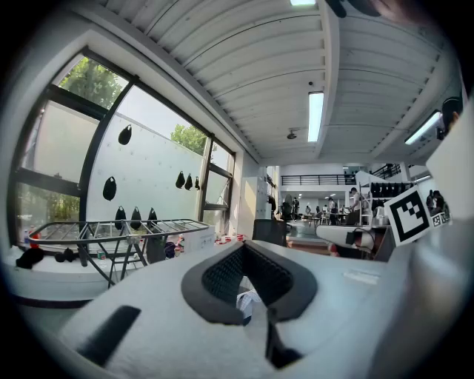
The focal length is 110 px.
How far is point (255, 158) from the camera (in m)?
3.538
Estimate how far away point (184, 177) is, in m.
1.741
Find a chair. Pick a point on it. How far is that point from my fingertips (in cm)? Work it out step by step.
Where the fingertips would meet: pixel (248, 238), depth ≈ 11.0 cm
Chair: pixel (269, 231), depth ≈ 150.3 cm
Ahead = object depth - fingertip depth = 150.3 - 11.0 = 139.3 cm
Right of the fingertips ≈ 40.6 cm
Down from the fingertips ≈ 58.5 cm
Total distance = sqrt(ahead^2 + right^2 + down^2) = sqrt(139.3^2 + 40.6^2 + 58.5^2) = 156.4 cm
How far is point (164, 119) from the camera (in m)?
1.355
